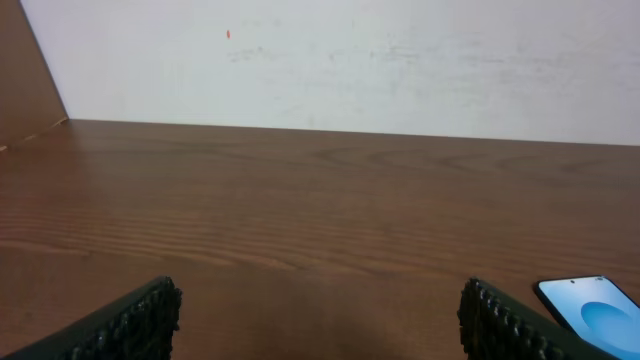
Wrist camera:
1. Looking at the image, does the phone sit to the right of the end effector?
Yep
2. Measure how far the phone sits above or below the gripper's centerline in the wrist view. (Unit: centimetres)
15.0 centimeters down relative to the gripper axis.
